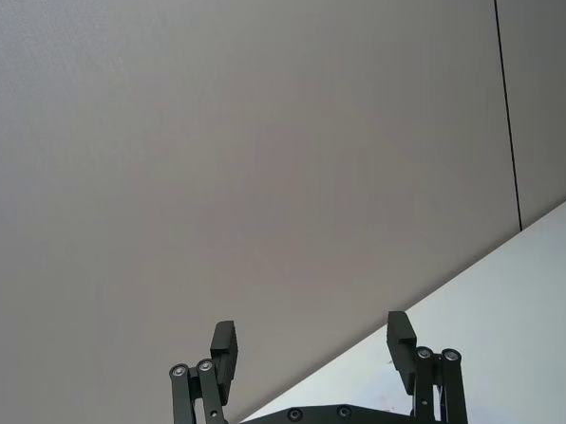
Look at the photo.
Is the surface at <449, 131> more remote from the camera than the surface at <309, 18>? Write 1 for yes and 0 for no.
1
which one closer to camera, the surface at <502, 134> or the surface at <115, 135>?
Depth-wise, of the surface at <502, 134> and the surface at <115, 135>, the nearer is the surface at <115, 135>.
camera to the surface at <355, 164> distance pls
The scene depth at the surface at <355, 164> is 386mm.
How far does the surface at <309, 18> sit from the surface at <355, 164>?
The segment joining the surface at <355, 164> and the surface at <309, 18> has a length of 147mm.
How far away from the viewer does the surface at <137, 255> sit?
Along the camera's viewing axis, the surface at <137, 255> is 303mm out.
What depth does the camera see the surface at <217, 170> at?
Relative to the camera, the surface at <217, 170> sits at a depth of 321mm.
